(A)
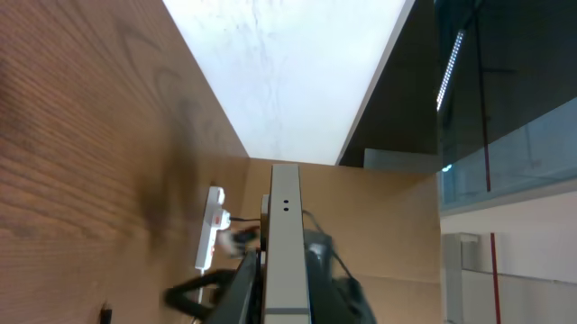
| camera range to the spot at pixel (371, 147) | 120.9 centimetres |
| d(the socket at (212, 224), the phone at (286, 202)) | 67.1 centimetres |
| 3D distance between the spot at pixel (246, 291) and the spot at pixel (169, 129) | 49.6 centimetres |
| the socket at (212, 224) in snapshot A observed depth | 72.6 centimetres |
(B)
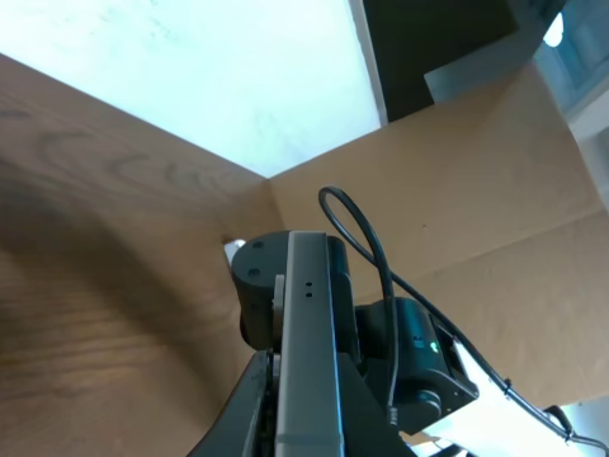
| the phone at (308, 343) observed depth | 8.2 centimetres |
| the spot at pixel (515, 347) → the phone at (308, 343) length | 104.3 centimetres |
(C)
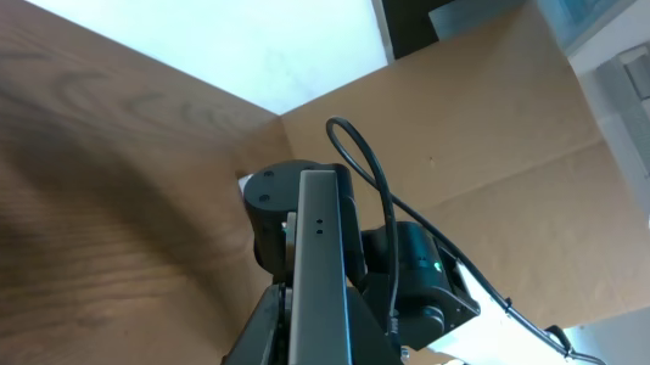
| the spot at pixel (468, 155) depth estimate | 103.6 centimetres |
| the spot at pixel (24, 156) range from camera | 35.5 centimetres |
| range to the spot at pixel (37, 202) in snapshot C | 35.0 centimetres |
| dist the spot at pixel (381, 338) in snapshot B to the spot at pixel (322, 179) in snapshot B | 93.1 centimetres |
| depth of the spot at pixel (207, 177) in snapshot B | 81.4 centimetres |
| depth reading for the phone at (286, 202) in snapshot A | 9.9 centimetres |
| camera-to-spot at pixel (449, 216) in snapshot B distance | 104.5 centimetres |
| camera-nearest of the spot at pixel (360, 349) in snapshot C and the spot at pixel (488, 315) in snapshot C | the spot at pixel (360, 349) in snapshot C |
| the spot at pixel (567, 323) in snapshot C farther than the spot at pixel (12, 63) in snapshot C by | 56.8 centimetres |
